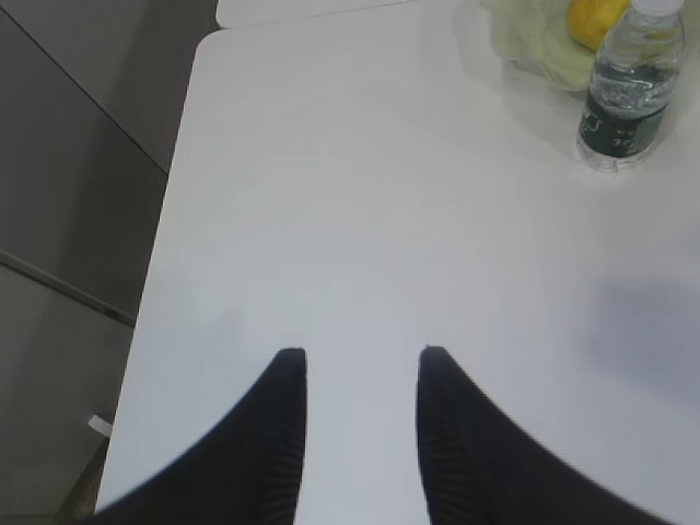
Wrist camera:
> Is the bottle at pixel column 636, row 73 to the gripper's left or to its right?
Right.
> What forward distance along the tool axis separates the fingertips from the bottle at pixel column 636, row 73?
30.1 centimetres.
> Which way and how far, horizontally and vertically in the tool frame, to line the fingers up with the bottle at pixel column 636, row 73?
19.6 centimetres to the right / 4.8 centimetres up.
